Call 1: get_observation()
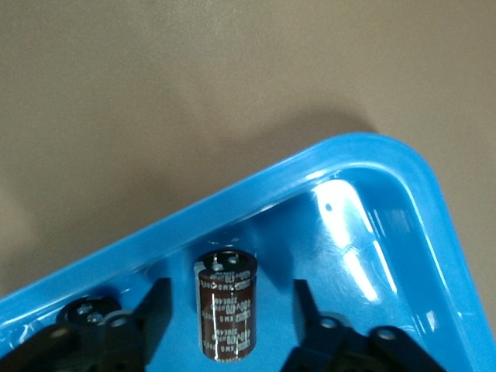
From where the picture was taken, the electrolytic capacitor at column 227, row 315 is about 13.1 centimetres away.
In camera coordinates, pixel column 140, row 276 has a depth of 16.1 centimetres.
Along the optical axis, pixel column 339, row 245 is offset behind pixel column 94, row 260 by 2.9 centimetres.
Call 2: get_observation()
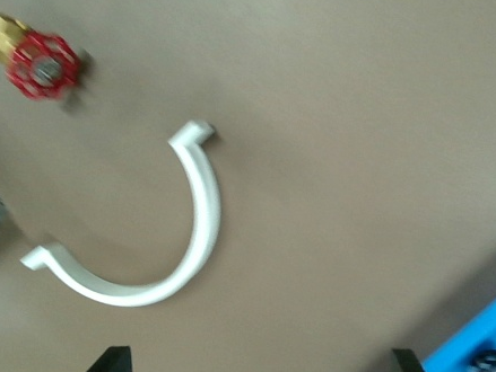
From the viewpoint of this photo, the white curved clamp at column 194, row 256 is 33.7 centimetres away.
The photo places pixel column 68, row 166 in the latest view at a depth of 38.6 centimetres.
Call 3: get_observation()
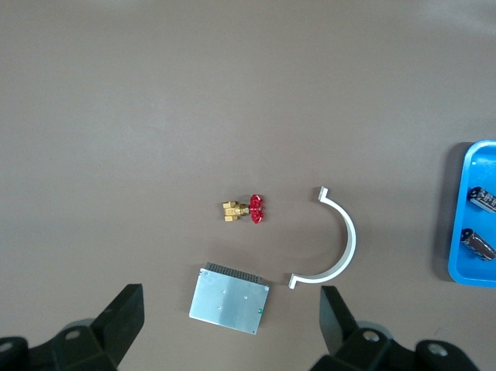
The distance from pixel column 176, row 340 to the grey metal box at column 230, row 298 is 16.0 centimetres.
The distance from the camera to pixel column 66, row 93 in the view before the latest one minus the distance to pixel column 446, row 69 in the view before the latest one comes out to 8.5 centimetres.
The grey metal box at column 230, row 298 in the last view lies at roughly 54.8 centimetres from the camera.
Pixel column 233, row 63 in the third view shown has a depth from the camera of 54.6 centimetres.
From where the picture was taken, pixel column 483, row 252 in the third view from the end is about 16.1 centimetres away.
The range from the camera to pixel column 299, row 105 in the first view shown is 14.2 centimetres.
